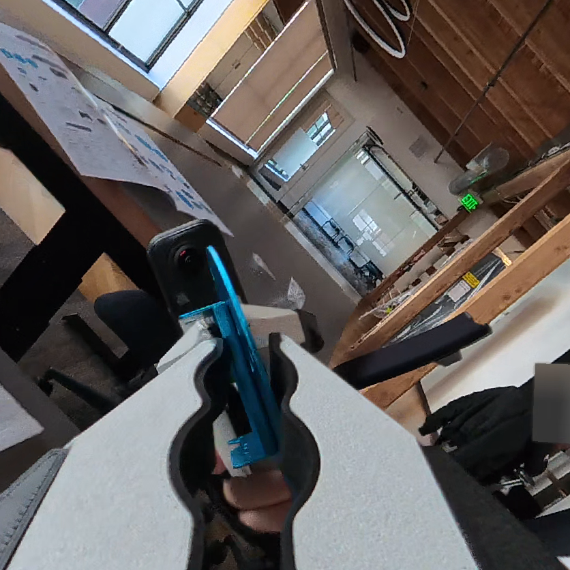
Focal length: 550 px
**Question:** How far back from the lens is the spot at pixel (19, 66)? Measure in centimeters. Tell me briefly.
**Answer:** 72.3 cm or so.

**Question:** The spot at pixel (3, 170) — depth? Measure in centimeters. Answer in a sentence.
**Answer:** It's about 251.3 cm away.

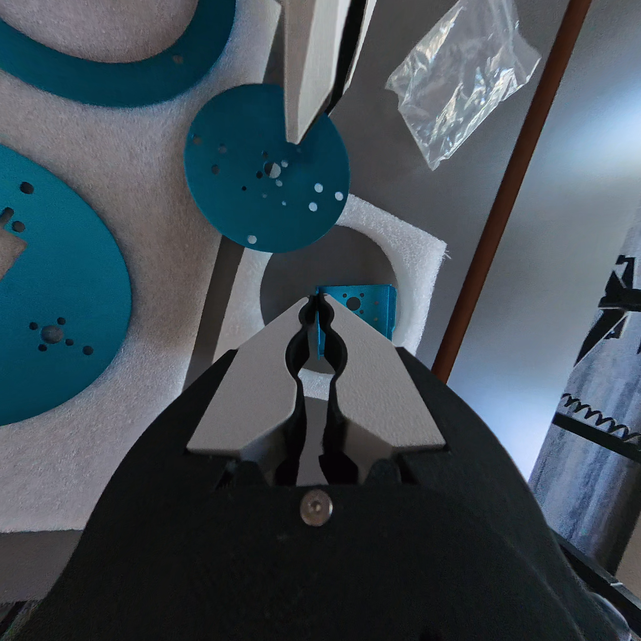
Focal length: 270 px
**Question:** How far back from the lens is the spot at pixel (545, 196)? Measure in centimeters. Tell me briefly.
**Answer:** 21.9 cm or so.

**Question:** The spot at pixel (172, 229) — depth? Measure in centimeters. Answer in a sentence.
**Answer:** It's about 13.1 cm away.

